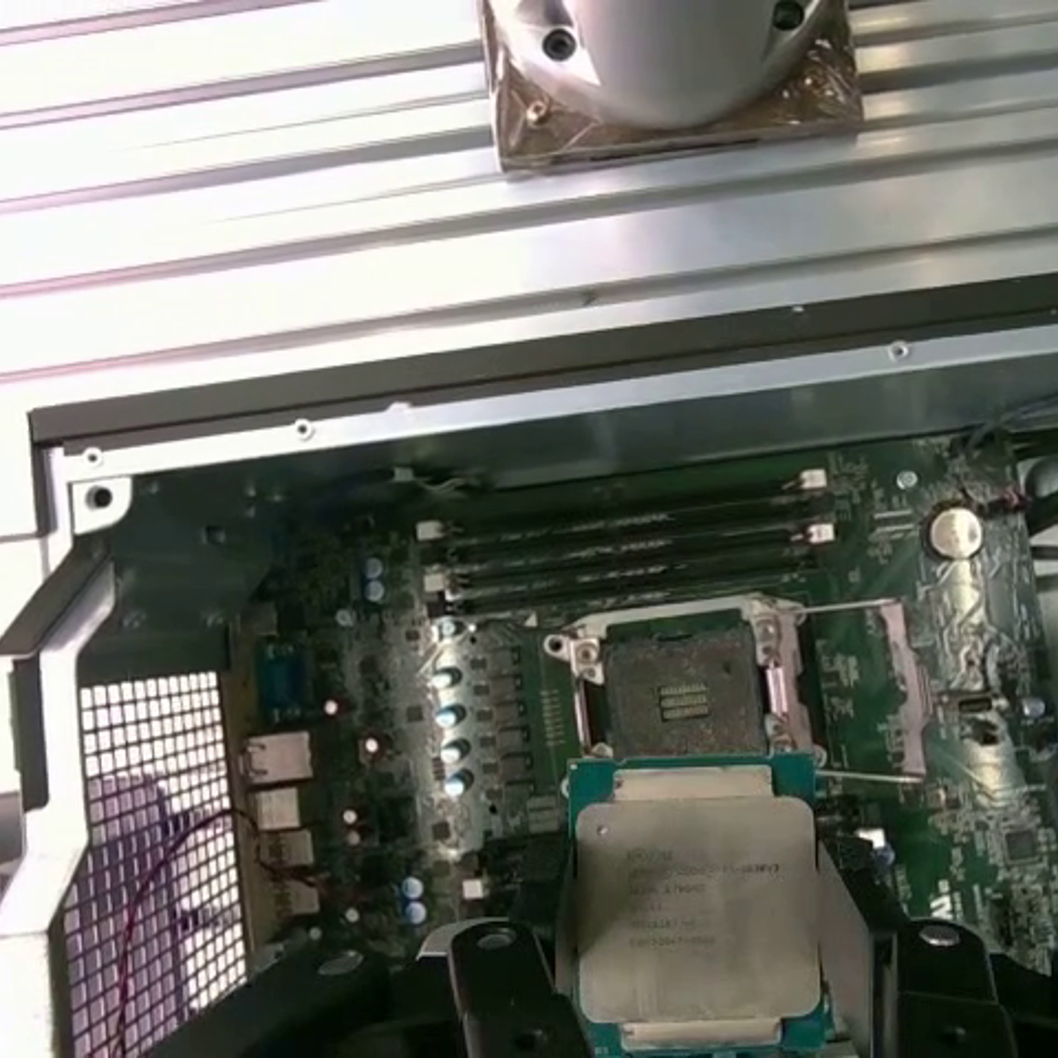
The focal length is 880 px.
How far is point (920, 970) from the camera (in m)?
0.104
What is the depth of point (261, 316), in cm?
37.8
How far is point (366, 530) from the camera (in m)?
0.348
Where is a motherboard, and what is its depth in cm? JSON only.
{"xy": [455, 638], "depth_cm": 34.4}
